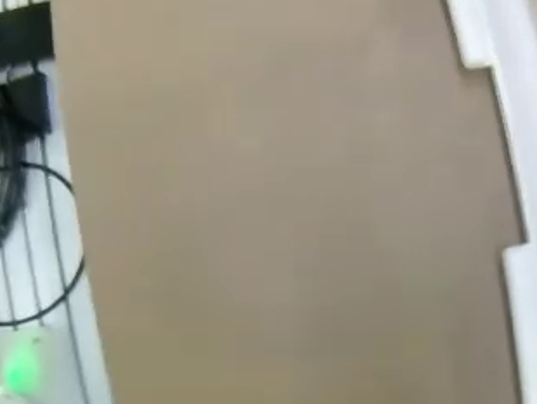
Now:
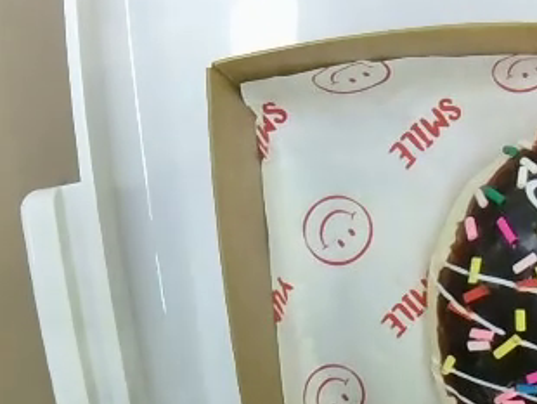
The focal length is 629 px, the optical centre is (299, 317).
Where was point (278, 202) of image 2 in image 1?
out of view
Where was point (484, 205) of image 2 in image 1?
out of view
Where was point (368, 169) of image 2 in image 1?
out of view
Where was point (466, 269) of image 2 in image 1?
out of view
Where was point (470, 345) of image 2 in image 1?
out of view
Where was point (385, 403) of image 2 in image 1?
out of view
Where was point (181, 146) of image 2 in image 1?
out of view
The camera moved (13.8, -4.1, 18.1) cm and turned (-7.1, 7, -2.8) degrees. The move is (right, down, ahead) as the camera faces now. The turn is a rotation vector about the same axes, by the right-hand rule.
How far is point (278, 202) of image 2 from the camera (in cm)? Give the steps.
Match in image 1: out of view, so can't triangulate
Depth by eye ≈ 15.6 cm
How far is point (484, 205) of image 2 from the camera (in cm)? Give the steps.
Match in image 1: out of view, so can't triangulate
Depth by eye ≈ 12.9 cm
